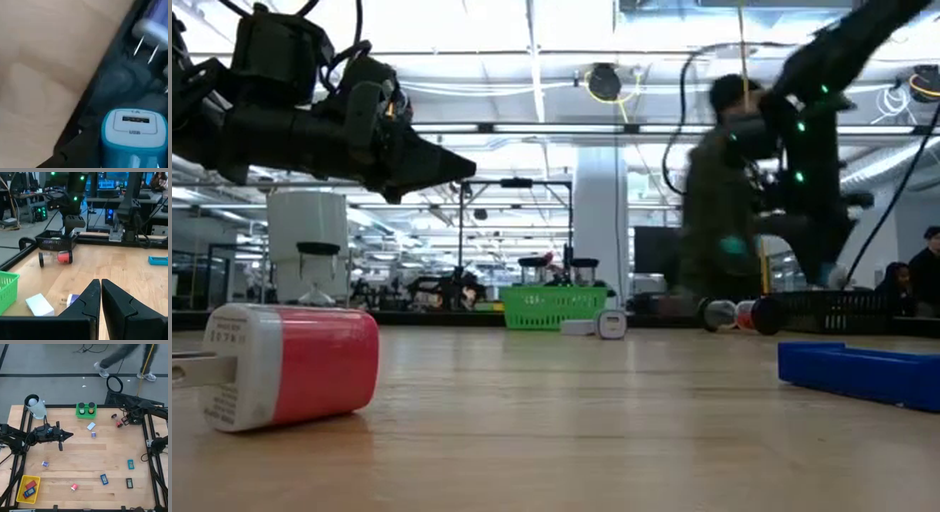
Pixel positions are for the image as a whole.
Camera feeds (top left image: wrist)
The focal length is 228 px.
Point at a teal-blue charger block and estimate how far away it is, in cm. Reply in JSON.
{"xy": [134, 150], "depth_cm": 8.3}
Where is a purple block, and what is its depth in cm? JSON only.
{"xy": [163, 14], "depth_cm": 15.9}
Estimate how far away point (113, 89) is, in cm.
18.5
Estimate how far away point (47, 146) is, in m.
0.18
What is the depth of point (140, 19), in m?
0.17
